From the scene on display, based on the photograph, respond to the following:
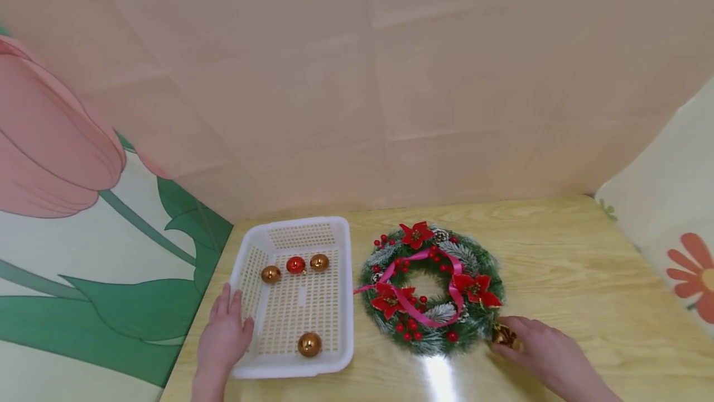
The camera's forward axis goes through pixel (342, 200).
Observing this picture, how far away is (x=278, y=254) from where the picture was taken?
28.29 inches

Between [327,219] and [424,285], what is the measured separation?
0.28 metres

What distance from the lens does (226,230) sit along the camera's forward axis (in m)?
0.80

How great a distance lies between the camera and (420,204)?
75.3 cm

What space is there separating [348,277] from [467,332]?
0.771ft

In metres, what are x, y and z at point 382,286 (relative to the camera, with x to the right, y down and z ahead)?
(0.079, 0.191, 0.529)

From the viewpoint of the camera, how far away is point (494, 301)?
0.48 metres

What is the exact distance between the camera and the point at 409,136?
0.54 meters

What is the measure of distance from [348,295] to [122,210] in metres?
0.48

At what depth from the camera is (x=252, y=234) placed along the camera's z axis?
0.66 meters

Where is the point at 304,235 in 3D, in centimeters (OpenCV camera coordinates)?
(-9.9, 10.1, 68.5)

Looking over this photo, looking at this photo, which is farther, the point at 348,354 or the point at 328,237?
the point at 328,237

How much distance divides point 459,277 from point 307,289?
1.116 feet

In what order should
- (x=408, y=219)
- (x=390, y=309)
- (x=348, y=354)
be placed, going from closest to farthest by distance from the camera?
(x=348, y=354), (x=390, y=309), (x=408, y=219)

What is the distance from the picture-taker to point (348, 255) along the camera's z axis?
1.840 ft

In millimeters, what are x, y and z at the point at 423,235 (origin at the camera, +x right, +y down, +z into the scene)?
(183, 89, 604)

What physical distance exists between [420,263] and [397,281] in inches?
2.77

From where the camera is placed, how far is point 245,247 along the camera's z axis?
638mm

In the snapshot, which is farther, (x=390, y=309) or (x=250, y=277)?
(x=250, y=277)

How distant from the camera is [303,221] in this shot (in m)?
0.65

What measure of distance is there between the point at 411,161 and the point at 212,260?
23.67 inches

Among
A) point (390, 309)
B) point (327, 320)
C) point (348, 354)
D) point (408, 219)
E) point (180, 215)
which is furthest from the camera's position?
point (408, 219)

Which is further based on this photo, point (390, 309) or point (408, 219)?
point (408, 219)
